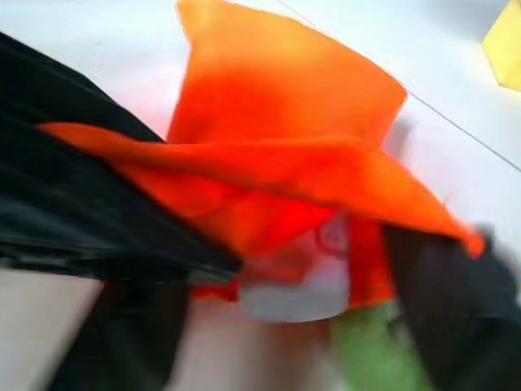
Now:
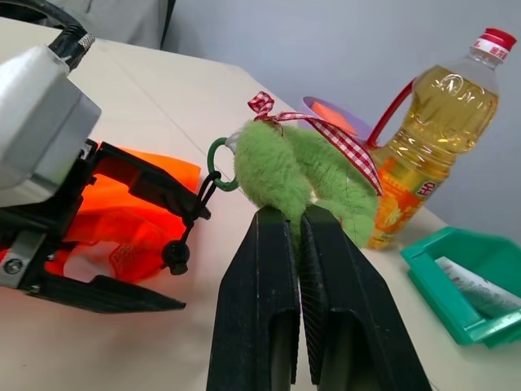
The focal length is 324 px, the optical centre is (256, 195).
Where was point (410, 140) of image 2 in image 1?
out of view
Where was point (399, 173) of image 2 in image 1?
out of view
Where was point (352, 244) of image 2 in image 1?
on the gripper
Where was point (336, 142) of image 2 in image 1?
moved
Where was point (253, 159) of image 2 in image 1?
moved
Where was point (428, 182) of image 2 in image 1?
out of view
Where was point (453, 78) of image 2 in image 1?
out of view
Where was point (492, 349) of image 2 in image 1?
out of view
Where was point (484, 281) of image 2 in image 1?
out of view
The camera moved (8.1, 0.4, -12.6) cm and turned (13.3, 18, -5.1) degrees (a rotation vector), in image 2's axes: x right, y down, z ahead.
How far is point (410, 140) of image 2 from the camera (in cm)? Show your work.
In image 1: out of view, so can't triangulate
Estimated depth ≈ 35.3 cm
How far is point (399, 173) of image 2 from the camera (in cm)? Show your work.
In image 1: out of view, so can't triangulate
Estimated depth ≈ 36.8 cm
